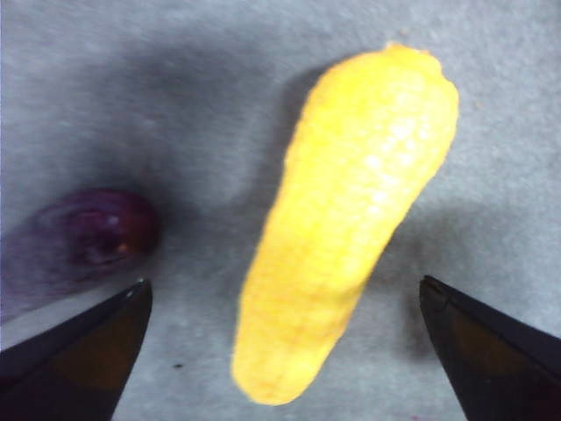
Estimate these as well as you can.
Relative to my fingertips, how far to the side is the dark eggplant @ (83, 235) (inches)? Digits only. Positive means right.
-3.1
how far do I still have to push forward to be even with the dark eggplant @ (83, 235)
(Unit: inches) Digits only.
1.0
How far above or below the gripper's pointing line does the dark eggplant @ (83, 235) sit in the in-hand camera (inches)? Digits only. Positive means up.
0.4
